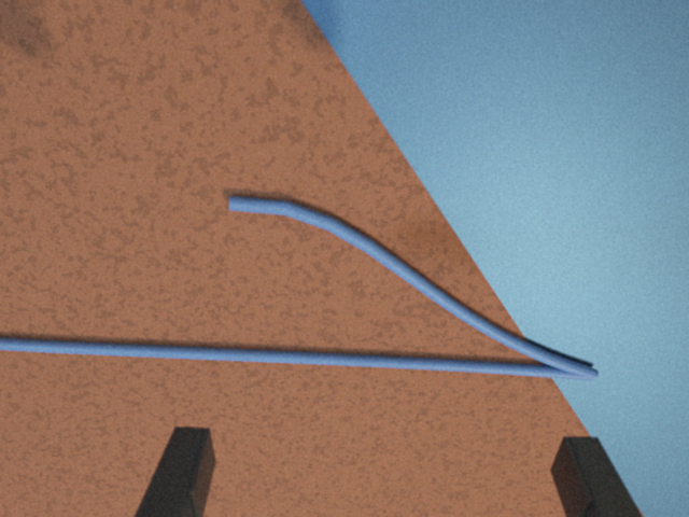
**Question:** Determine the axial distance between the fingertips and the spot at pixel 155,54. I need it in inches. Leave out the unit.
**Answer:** 3.8

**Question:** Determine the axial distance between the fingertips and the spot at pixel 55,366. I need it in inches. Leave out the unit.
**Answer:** 3.6

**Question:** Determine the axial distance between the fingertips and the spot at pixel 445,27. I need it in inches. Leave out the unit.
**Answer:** 4.0

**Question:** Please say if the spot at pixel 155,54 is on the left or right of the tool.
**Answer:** left

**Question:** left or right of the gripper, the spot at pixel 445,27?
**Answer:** right

